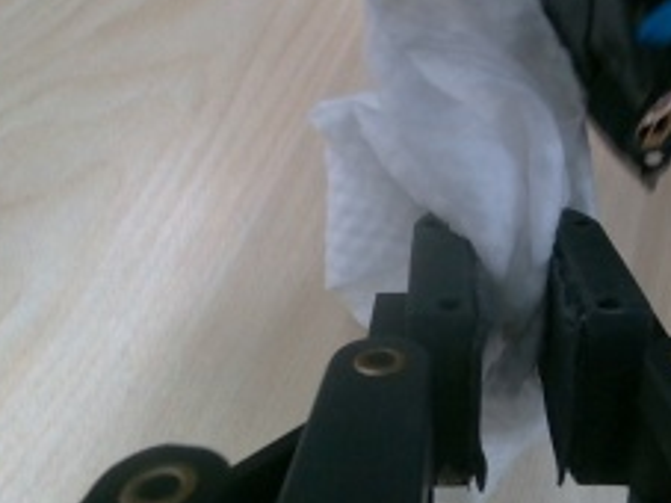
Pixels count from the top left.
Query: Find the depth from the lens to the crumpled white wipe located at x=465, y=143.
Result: Approx. 9.1 cm
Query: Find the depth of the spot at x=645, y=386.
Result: Approx. 6.8 cm
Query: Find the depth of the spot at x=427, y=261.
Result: Approx. 8.8 cm
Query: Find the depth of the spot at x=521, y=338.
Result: Approx. 9.3 cm
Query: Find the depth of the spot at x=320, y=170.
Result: Approx. 16.2 cm
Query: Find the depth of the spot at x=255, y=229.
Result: Approx. 15.1 cm
